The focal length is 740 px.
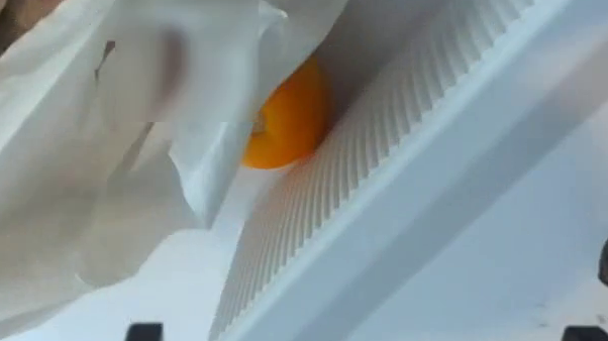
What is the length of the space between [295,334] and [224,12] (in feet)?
0.47

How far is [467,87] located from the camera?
0.899ft

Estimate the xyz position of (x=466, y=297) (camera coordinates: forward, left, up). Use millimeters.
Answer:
(317, -67, -54)

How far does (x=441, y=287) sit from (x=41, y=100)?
17.8 centimetres

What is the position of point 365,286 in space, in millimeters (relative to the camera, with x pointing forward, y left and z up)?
(317, -26, -50)

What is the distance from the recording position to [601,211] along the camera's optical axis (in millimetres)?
293

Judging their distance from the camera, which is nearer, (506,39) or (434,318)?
(506,39)

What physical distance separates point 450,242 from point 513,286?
33 millimetres

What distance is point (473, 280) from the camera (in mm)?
313

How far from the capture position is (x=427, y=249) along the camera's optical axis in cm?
30.7

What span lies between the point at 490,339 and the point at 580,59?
0.12m

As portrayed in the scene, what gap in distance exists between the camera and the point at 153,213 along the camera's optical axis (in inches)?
11.93

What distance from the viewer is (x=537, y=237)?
0.30 meters

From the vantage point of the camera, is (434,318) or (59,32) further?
(434,318)

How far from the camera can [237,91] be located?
28.1 cm

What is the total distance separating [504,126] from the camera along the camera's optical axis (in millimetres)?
280
